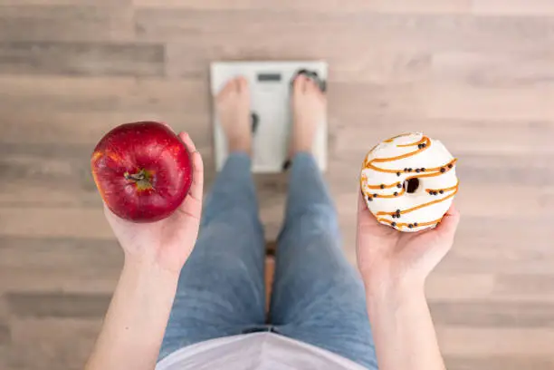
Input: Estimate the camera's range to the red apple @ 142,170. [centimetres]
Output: That's 59.8 centimetres.
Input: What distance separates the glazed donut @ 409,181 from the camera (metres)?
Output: Approximately 0.623 metres.
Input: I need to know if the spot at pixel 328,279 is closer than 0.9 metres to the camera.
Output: Yep.
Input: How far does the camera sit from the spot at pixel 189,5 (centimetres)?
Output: 89.0 centimetres, roughly.
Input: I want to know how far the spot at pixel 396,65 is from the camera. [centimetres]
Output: It's 90.1 centimetres away.
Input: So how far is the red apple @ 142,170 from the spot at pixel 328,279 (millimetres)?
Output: About 219 millimetres.
